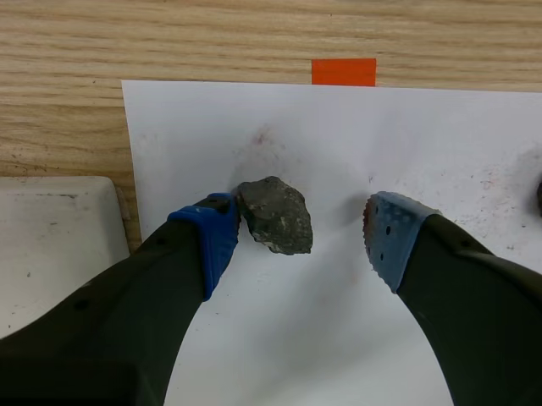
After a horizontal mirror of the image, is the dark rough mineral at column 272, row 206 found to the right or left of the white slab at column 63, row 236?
Left

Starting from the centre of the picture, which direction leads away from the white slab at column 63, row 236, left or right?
Right

